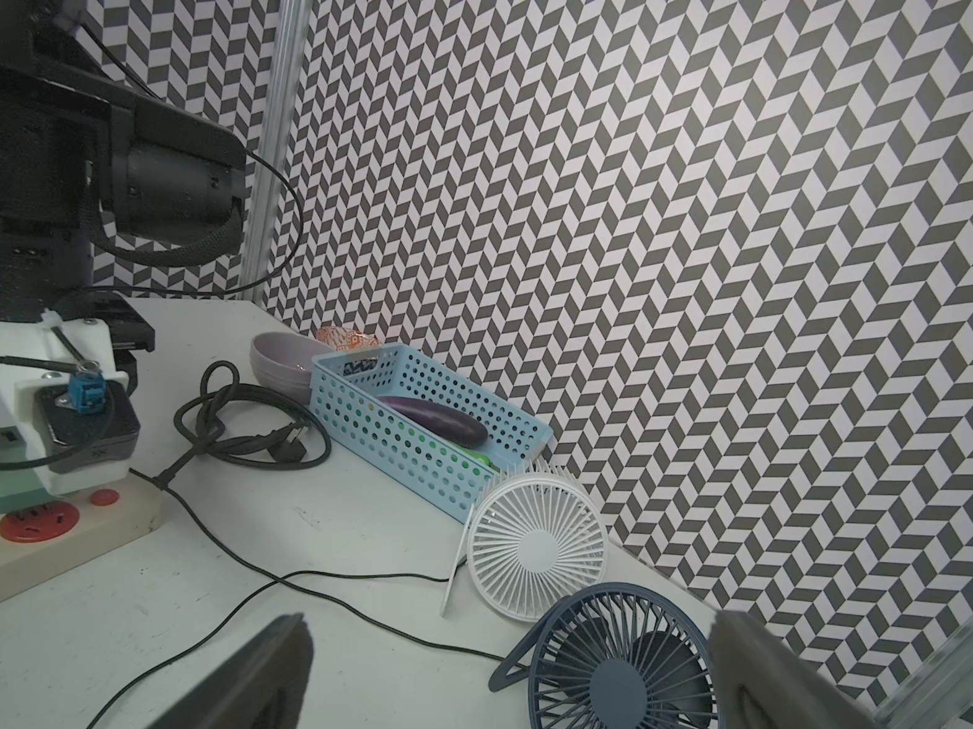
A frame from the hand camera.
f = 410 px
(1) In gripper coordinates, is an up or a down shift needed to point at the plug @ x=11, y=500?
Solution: Down.
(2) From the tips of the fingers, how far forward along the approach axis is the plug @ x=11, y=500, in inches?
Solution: 5.6 inches.
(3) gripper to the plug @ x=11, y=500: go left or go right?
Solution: Left.
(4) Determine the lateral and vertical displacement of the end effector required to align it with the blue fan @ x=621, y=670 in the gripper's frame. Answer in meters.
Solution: Right: 0.083 meters, down: 0.181 meters.
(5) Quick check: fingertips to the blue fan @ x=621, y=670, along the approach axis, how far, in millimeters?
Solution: 101 millimeters.
